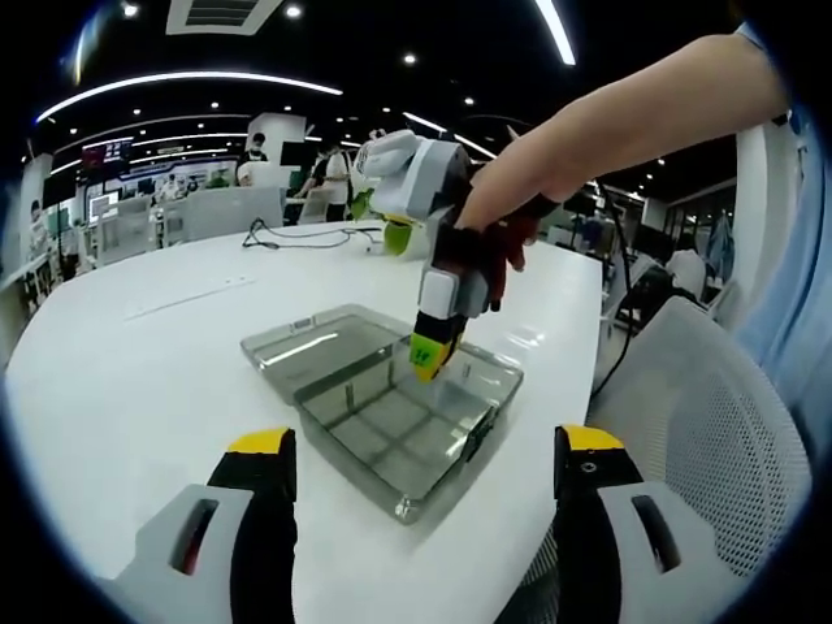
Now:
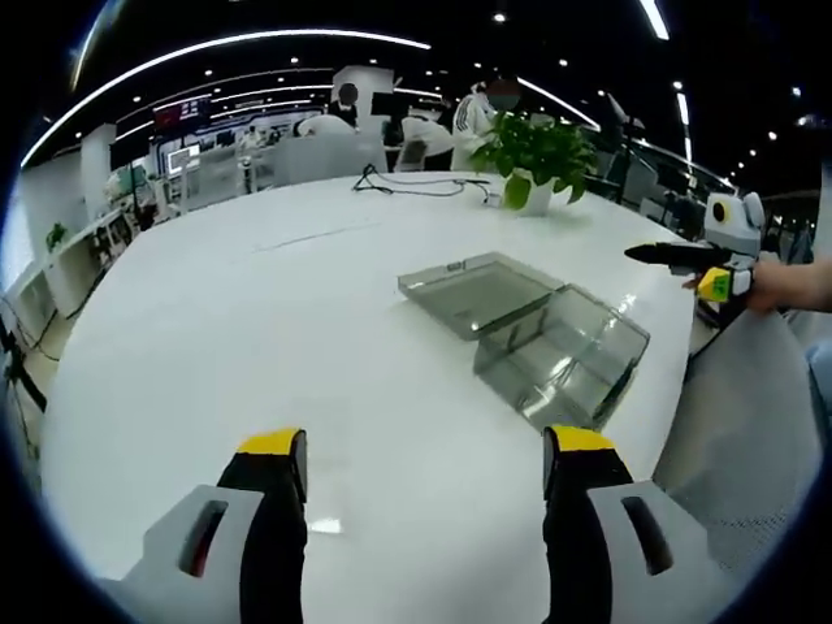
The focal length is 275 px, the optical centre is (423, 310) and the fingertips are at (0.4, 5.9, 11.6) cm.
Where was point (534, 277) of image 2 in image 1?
[389, 326]
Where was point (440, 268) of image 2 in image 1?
[286, 326]
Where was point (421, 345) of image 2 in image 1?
[260, 409]
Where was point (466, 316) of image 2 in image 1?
[297, 378]
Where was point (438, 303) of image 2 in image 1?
[275, 365]
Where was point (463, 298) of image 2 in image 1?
[304, 357]
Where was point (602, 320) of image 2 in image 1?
[463, 363]
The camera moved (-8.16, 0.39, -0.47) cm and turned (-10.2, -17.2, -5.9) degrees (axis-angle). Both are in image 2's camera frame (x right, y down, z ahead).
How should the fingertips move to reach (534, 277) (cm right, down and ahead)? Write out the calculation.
Same point in image 1: (389, 326)
Lens distortion: too large to triangulate
Depth by eye ≈ 32.0 cm
Right of the camera ≈ 13.9 cm
Down from the camera ≈ -4.1 cm
Offset = (right, down, depth) − fingertips = (13.9, -4.1, 32.0) − (0.4, 5.9, 11.6) = (13.5, -10.0, 20.4) cm
Between the fingers? no
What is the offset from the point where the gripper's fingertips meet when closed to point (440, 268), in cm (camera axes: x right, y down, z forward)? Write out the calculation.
Same point in image 1: (286, 326)
Lens distortion: too large to triangulate
Depth by eye ≈ 31.7 cm
Right of the camera = (x − centre x) × depth ÷ focal length = (440 − 423) × 31.7 ÷ 275 = 2.0 cm
Down from the camera = (y − centre y) × depth ÷ focal length = (268 − 310) × 31.7 ÷ 275 = -4.8 cm
Offset = (right, down, depth) − fingertips = (2.0, -4.8, 31.7) − (0.4, 5.9, 11.6) = (1.6, -10.7, 20.1) cm
Between the fingers? no
